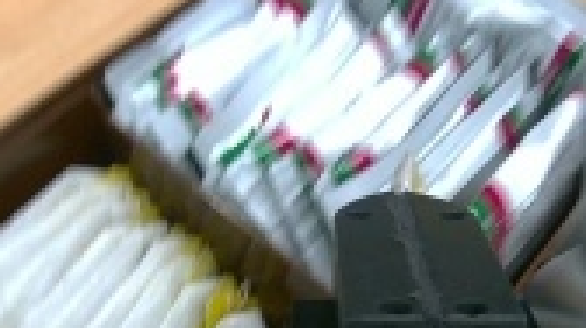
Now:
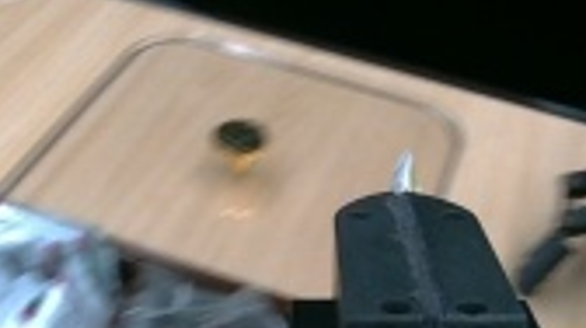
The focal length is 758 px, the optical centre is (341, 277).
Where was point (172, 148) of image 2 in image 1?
out of view
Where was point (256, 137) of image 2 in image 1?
out of view
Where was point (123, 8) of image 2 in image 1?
out of view
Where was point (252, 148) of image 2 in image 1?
out of view
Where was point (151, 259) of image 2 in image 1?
out of view
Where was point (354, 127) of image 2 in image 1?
out of view
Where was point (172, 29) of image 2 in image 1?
out of view
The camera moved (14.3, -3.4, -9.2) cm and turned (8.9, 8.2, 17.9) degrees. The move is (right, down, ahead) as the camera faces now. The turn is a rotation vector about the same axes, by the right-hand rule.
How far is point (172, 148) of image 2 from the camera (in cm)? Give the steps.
Same point in image 1: out of view, so can't triangulate
Estimated depth ≈ 48.9 cm
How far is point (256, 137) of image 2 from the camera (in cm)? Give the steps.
Same point in image 1: out of view, so can't triangulate
Estimated depth ≈ 45.3 cm
